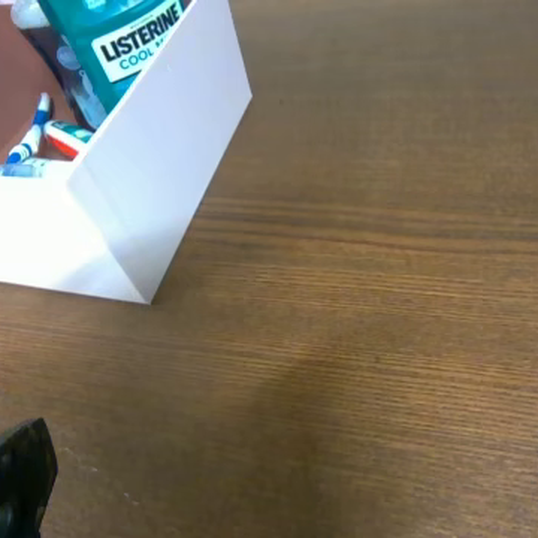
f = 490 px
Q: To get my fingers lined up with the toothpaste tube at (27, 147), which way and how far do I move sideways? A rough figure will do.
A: 18cm to the left
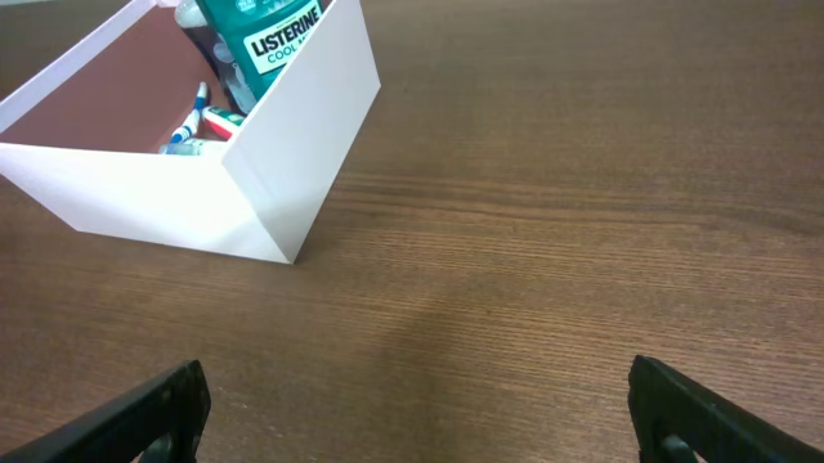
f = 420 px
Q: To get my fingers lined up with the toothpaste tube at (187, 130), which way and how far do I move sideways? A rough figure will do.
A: 18cm to the left
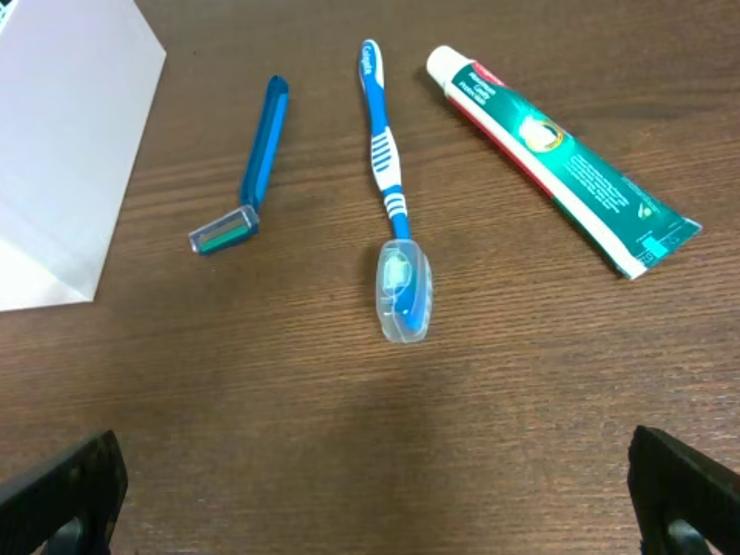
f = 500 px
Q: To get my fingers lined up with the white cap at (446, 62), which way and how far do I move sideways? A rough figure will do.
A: 4cm to the right
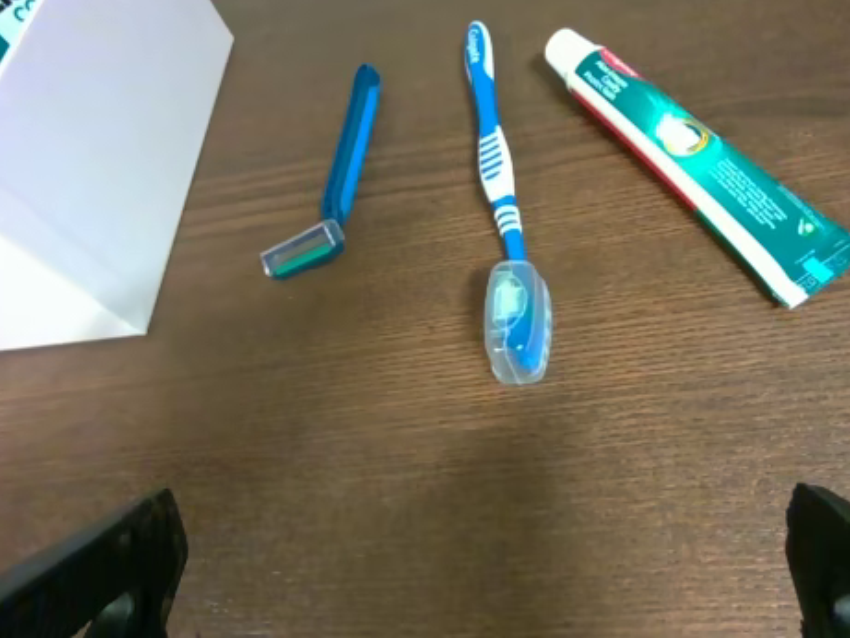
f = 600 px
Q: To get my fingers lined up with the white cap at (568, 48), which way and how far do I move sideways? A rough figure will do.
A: 4cm to the right
